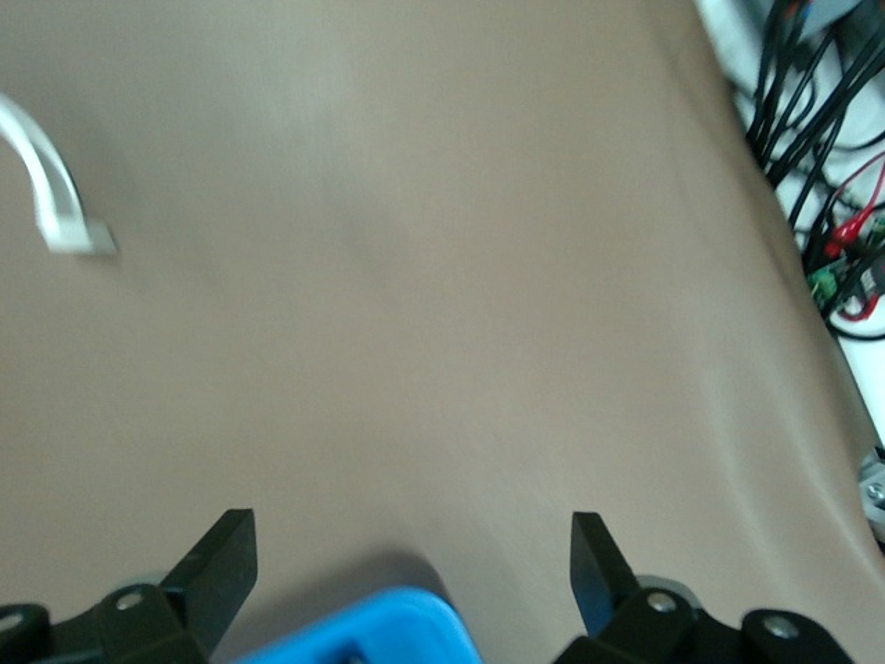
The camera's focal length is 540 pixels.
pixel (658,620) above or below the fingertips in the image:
Below.
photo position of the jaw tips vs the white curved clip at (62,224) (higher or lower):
Lower.
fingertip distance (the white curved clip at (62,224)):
27.3 cm.
